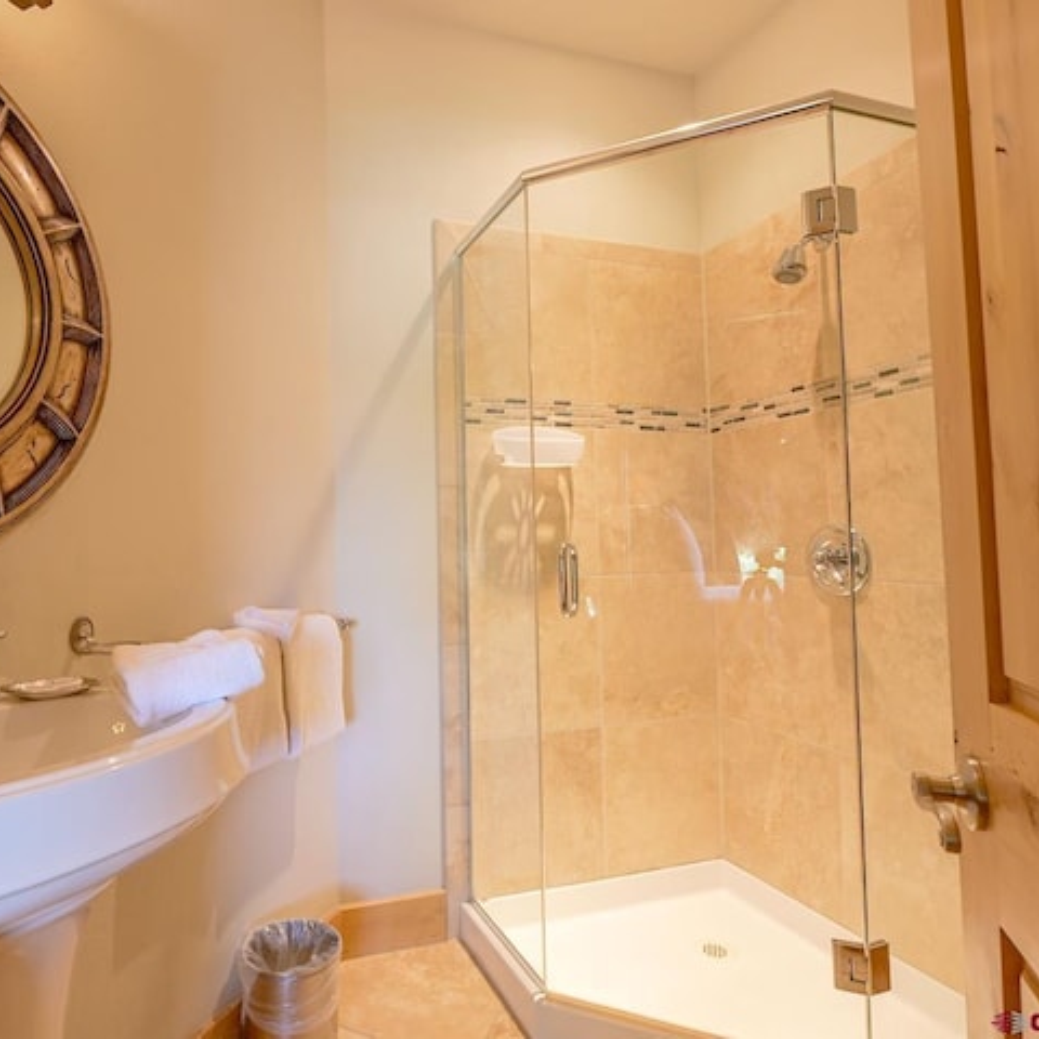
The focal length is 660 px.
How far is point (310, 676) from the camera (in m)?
1.411
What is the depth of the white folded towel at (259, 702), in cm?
131.2
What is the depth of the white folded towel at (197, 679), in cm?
99.6
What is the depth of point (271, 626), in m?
1.392
